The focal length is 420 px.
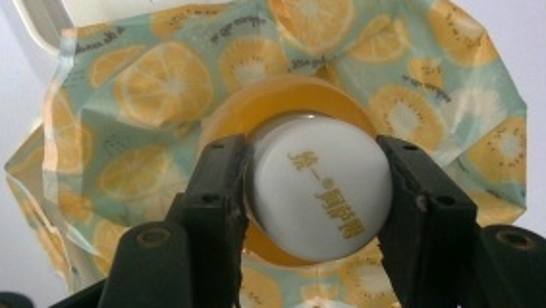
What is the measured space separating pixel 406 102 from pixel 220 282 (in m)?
0.20

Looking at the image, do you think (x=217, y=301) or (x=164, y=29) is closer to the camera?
(x=217, y=301)

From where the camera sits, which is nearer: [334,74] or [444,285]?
[444,285]

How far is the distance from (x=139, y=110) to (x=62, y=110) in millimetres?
41

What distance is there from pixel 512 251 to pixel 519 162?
182 millimetres

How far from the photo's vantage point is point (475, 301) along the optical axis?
0.240ft

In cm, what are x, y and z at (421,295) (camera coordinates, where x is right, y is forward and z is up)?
(2.9, 8.2, -2.8)

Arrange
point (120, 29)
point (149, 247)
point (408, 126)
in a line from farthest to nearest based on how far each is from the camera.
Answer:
1. point (408, 126)
2. point (120, 29)
3. point (149, 247)

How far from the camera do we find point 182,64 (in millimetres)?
201

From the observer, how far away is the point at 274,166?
92 mm

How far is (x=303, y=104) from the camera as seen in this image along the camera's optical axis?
0.13 metres

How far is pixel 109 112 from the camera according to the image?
0.19 m

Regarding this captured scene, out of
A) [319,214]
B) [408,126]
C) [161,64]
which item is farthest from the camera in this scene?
[408,126]

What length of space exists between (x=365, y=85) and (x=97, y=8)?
6.96 inches

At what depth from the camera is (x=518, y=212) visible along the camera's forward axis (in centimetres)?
21.1

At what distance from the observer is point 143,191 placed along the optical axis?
0.890ft

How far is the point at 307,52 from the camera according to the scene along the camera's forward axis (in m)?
0.24

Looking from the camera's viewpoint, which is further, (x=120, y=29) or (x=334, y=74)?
(x=334, y=74)

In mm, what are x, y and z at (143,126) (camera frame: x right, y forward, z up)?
(-60, 194, 13)

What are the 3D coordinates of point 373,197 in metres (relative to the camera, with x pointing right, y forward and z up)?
(0.022, 0.094, -0.010)

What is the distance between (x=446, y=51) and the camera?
24.4 centimetres

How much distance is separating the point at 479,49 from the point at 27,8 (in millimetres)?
252
